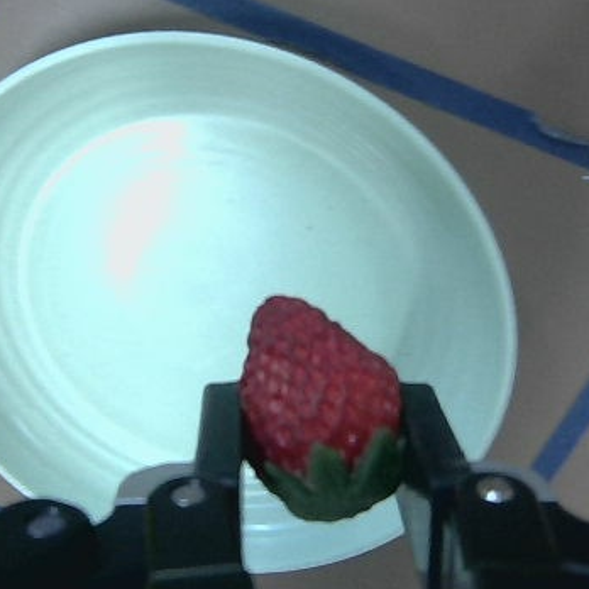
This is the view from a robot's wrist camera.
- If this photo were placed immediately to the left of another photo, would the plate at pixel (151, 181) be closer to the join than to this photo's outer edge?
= no
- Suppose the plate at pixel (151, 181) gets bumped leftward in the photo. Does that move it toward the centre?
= no
